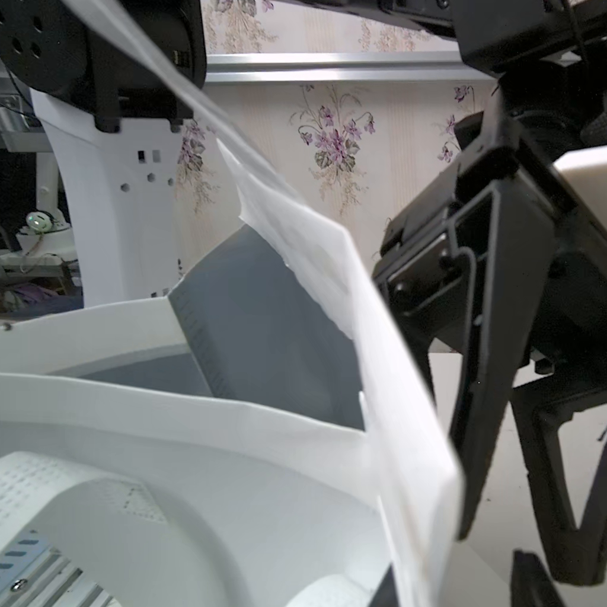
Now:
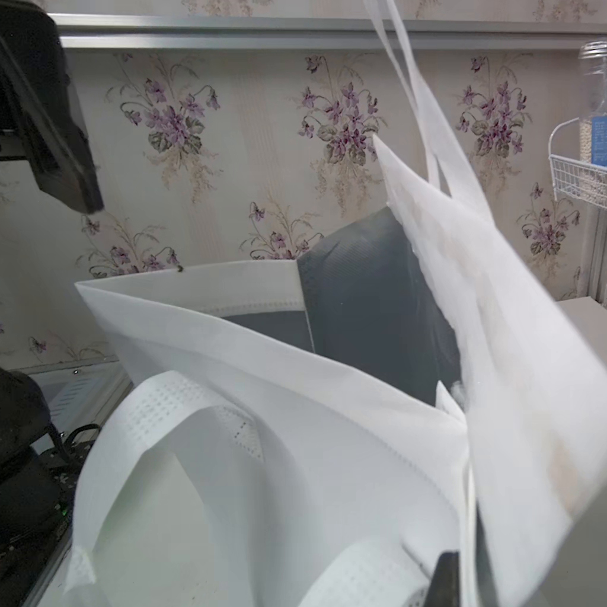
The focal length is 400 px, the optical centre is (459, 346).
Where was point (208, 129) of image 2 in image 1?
[362, 150]
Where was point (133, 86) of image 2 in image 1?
[310, 112]
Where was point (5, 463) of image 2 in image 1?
moved
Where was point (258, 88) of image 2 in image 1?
[409, 115]
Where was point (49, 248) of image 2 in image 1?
hidden
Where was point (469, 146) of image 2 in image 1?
out of view
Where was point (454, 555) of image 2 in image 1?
moved
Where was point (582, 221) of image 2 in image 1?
out of view
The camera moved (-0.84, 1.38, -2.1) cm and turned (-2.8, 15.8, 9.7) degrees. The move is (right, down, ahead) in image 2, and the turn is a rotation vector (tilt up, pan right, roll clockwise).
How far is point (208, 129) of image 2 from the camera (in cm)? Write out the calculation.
In image 1: (362, 150)
Lens distortion: small, but non-square pixels can throw off triangulation
Estimated depth ≈ 53.5 cm
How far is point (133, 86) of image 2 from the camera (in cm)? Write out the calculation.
In image 1: (310, 112)
Lens distortion: small, but non-square pixels can throw off triangulation
Estimated depth ≈ 49.6 cm
